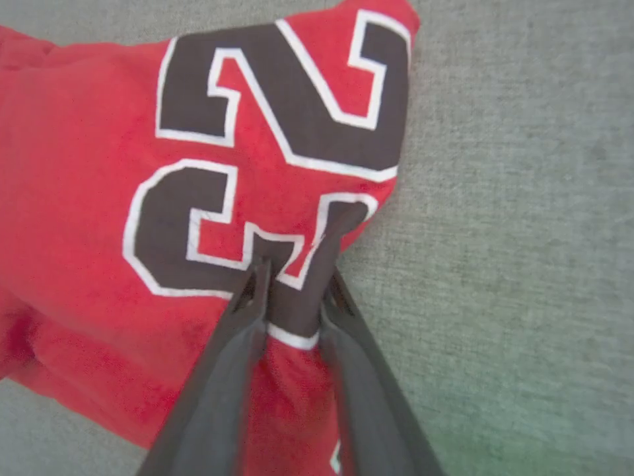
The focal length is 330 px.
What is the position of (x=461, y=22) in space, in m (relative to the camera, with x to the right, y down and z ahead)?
(0.043, -0.065, 0.100)

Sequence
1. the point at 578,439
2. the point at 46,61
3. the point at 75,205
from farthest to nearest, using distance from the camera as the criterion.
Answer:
1. the point at 46,61
2. the point at 75,205
3. the point at 578,439

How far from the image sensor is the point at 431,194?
95mm

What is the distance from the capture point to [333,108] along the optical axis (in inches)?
3.32

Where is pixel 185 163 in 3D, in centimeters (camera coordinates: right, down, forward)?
(-3.9, -2.2, 9.3)

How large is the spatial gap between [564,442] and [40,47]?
0.236m

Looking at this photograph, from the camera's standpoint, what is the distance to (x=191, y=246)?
0.306 ft

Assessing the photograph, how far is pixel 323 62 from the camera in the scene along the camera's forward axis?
3.29 inches

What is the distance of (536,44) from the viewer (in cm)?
9.4

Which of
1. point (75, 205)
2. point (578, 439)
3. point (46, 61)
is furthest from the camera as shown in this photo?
point (46, 61)

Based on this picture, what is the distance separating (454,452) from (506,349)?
29mm

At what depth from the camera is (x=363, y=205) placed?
0.086m

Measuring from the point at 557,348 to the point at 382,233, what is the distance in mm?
49

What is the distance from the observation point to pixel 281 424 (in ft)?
0.292

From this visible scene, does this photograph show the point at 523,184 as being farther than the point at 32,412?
No

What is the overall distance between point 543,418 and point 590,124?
2.88 inches

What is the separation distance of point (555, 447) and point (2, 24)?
0.358 m

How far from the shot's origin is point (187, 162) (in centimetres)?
9.3

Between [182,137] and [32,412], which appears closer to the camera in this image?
[182,137]

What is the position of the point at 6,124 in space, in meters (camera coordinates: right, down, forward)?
(-0.119, -0.044, 0.110)

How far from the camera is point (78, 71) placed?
10.8cm

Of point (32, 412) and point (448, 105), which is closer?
point (448, 105)

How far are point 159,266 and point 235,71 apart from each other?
0.197 feet
